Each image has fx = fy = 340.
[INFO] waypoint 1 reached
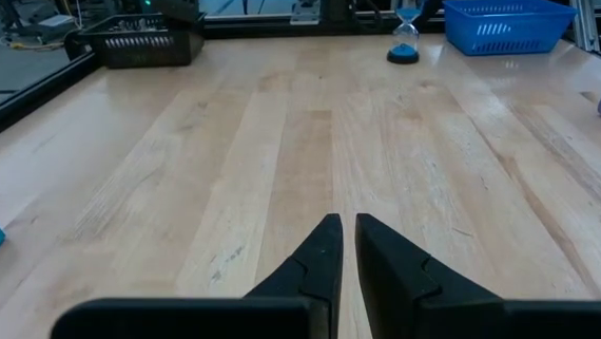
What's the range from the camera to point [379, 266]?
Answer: 7.9 cm
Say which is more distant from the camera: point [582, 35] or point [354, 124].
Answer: Point [582, 35]
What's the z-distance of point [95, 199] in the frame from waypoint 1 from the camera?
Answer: 27.0 cm
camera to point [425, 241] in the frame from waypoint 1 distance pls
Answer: 21.6 cm
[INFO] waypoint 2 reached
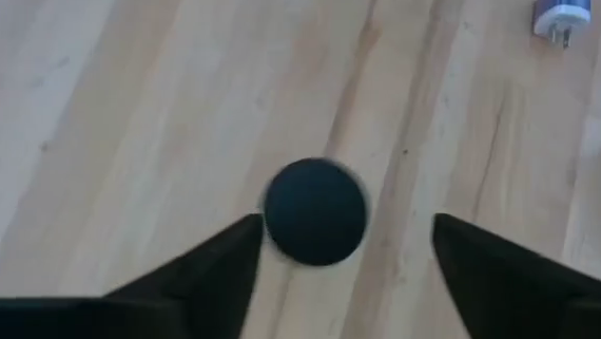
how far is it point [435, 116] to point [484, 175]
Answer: 5.7 cm
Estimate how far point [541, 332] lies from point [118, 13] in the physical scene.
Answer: 31.0 cm
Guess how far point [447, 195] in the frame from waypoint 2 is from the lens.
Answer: 24.6 cm
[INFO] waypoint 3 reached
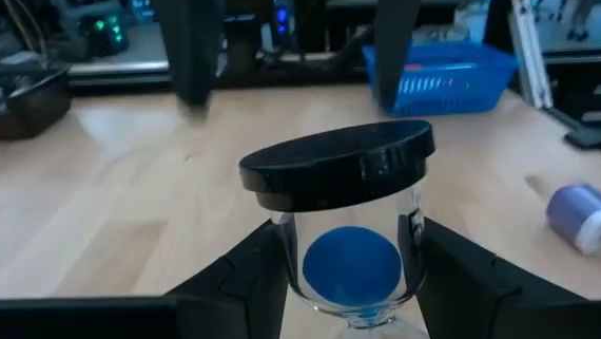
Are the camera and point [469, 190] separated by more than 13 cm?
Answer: Yes
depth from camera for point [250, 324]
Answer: 6.4 cm
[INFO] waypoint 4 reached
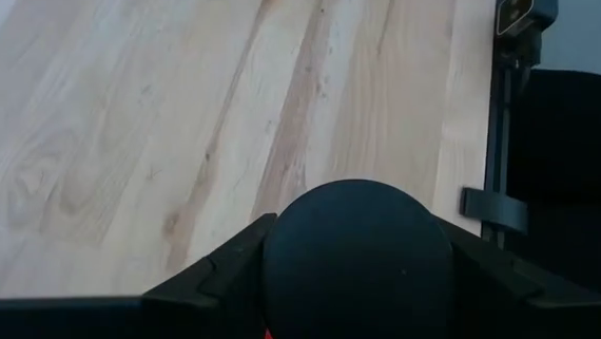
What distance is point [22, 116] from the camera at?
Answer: 25.6 cm
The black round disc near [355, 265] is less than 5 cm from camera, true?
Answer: No
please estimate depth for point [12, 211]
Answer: 23.6 cm
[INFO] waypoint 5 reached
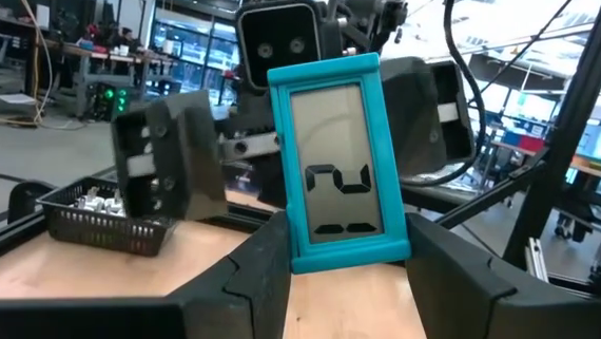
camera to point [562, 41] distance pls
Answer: 404.8 cm
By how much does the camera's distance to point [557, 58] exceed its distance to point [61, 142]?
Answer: 100.6 cm
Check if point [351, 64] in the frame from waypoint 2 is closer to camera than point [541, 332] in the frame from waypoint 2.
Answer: No
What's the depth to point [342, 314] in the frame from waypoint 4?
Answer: 7.1 cm
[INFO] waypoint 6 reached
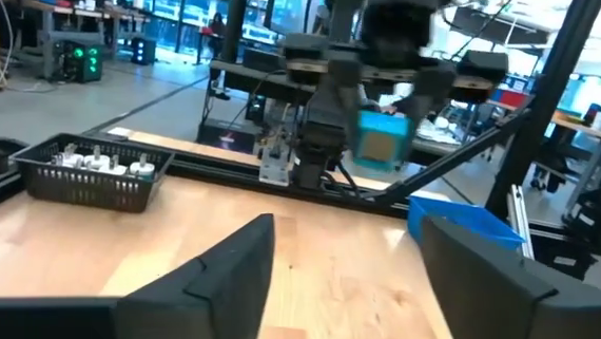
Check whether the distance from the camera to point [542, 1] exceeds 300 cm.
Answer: Yes
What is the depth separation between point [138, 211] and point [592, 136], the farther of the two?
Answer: 269.2 cm
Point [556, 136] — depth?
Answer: 338.5 cm
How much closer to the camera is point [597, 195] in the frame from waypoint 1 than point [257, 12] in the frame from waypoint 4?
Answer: 7.6 cm
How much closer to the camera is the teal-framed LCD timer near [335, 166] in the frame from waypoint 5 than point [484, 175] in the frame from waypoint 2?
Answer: 14.4 cm
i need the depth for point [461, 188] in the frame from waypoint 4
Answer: 28.6 cm
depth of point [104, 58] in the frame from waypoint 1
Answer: 49.8 cm
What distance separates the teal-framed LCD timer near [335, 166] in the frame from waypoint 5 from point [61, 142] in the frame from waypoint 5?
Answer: 369.6 cm
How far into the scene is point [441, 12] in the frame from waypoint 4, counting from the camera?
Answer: 34.5 cm
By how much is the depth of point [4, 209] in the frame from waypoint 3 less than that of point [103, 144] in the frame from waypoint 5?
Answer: 307.6 cm
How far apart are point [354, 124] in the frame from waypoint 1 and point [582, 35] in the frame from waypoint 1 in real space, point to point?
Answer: 41.8 cm
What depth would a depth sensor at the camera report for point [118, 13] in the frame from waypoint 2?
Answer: 26.2 cm
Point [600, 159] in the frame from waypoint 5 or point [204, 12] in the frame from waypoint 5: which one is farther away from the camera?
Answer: Point [204, 12] in the frame from waypoint 5
